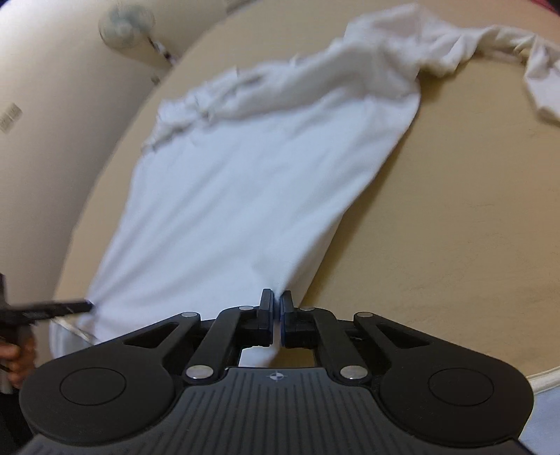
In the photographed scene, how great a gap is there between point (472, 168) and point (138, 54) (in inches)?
92.76

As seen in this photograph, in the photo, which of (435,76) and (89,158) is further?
(89,158)

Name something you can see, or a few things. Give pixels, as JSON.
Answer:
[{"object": "white shirt", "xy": [263, 182]}]

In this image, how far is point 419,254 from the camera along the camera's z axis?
0.438 feet

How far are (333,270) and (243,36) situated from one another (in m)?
0.482

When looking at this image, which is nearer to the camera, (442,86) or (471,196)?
(471,196)

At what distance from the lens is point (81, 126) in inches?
49.34

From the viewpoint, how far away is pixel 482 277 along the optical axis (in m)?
0.111

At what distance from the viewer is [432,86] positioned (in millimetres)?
167

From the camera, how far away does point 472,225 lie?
0.123 meters

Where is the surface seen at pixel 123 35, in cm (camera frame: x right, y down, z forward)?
(-122.5, -152.8, 128.6)

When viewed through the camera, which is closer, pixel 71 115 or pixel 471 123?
pixel 471 123

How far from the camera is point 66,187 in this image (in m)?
1.201

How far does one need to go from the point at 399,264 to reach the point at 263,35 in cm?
43.4

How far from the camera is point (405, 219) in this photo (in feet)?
0.478

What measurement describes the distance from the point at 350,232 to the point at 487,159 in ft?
0.355

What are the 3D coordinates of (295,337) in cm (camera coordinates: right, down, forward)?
(0.4, 3.6, 9.0)

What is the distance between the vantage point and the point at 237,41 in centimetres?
39.9
